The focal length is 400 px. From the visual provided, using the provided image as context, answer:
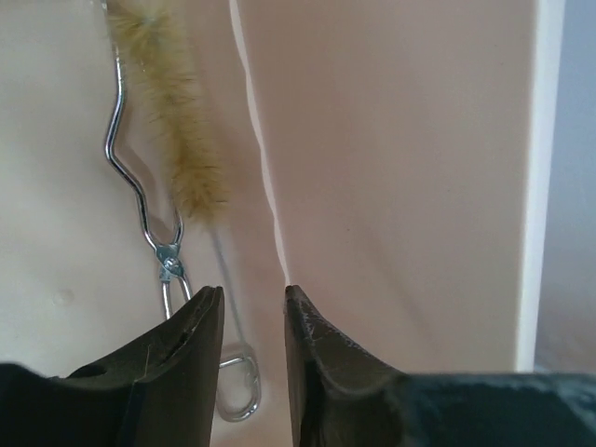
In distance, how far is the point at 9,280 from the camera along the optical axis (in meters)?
0.152

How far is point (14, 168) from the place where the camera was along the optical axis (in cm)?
14.5

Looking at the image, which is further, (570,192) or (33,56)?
(570,192)

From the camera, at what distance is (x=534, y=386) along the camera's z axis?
34 millimetres

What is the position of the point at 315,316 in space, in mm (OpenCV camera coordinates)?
(5, 25, 109)

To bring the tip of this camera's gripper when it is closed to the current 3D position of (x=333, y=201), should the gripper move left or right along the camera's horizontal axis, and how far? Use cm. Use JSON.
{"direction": "right", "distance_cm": 2.9}

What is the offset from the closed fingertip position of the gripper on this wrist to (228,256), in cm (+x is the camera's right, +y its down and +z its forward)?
(-2.0, -0.9, 6.1)

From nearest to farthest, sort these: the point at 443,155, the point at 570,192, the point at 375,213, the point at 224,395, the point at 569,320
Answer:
the point at 443,155
the point at 375,213
the point at 224,395
the point at 570,192
the point at 569,320

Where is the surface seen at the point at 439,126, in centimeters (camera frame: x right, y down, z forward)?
(3.6, -2.5, 10.6)

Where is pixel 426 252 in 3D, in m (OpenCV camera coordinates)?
(0.038, 0.009, 0.122)

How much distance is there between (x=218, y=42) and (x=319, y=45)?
0.176 ft

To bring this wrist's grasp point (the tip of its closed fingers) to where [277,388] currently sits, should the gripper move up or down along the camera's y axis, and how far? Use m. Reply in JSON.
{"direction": "down", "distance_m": 0.072}

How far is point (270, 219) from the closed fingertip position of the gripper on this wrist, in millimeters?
46

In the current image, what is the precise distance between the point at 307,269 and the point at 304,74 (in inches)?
3.19

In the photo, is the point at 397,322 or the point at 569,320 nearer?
the point at 397,322

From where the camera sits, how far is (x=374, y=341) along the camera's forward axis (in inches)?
6.21

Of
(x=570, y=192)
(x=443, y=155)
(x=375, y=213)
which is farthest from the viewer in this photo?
(x=570, y=192)

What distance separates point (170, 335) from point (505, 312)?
3.42 inches

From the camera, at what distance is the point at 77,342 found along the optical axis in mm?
173

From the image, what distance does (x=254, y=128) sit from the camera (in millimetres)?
167

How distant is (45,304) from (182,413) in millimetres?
120

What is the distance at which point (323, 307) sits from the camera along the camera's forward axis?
0.579 feet

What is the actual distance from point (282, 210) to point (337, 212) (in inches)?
1.37

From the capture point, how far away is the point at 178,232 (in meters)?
0.190

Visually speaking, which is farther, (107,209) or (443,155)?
(107,209)

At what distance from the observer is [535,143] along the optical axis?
9.3 cm

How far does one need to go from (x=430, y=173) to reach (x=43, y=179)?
142mm
